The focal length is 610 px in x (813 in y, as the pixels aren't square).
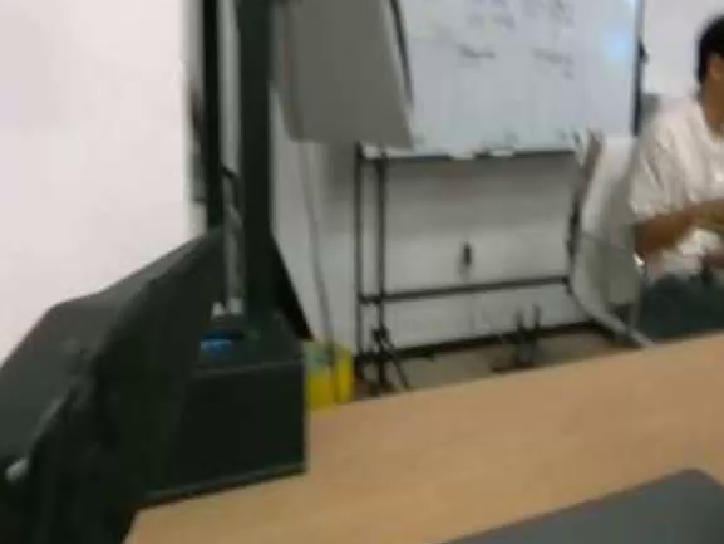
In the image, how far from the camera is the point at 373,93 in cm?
178.9

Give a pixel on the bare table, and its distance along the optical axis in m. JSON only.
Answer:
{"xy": [491, 451], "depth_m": 0.631}

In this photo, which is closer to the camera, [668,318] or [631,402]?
[631,402]

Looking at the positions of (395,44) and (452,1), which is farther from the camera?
(452,1)

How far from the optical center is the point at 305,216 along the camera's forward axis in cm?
300.9

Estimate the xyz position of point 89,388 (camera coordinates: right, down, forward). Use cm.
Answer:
(-3.6, 1.2, 8.7)

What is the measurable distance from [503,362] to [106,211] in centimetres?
288.0

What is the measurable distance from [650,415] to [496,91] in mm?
2492

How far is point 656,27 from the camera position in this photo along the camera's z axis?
3341 millimetres

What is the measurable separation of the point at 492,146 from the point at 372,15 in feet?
4.95

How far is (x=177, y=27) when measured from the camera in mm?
634

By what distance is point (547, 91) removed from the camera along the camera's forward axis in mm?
3132

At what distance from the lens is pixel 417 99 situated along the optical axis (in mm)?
2885

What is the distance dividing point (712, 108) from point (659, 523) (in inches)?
76.87

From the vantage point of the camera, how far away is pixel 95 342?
0.09 metres

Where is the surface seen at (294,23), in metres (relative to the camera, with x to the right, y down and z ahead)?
(-0.194, -0.558, 1.842)

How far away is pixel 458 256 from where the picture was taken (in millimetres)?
3275

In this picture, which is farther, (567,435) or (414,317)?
(414,317)
